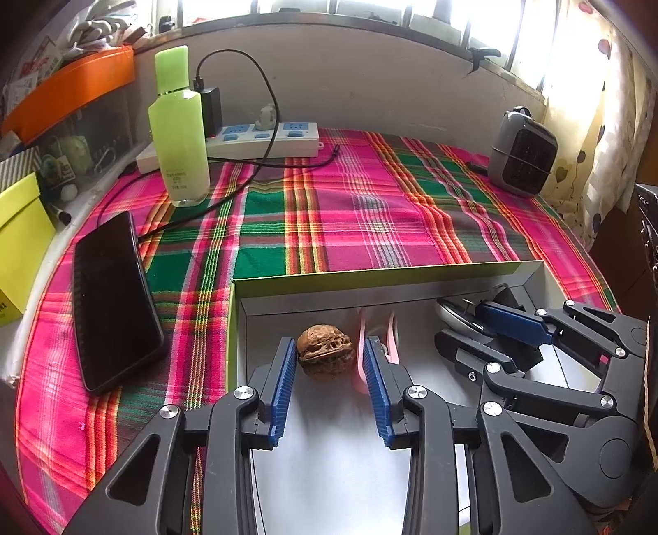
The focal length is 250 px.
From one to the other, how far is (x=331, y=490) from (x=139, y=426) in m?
0.11

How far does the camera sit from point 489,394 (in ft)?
0.28

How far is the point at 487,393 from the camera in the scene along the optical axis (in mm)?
85

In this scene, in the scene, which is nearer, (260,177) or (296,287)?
(296,287)

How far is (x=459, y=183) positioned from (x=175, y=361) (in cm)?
37.0

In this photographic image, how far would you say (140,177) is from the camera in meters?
0.25

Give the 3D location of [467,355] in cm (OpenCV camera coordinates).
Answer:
(7.9, 4.3, 12.5)

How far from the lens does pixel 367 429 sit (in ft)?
0.38

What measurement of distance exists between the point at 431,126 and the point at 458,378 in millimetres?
511

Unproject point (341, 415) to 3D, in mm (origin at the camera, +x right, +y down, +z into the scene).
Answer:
(6, 70, 118)

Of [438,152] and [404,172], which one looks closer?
[404,172]

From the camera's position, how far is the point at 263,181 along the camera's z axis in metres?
0.24

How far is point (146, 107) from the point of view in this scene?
0.31 m

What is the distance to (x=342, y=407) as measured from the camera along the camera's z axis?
0.396 feet

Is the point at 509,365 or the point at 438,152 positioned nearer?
the point at 509,365

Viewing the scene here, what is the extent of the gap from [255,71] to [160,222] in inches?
13.43

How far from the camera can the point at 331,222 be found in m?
0.21
